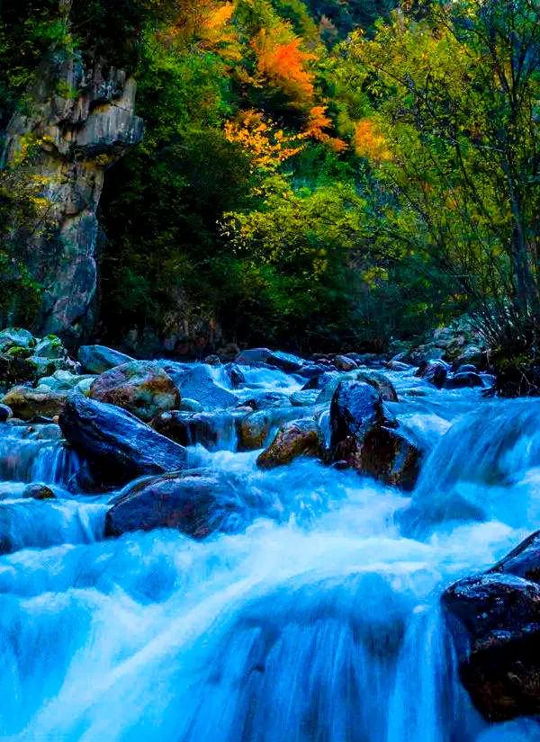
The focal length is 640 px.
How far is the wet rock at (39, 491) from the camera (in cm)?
557.0
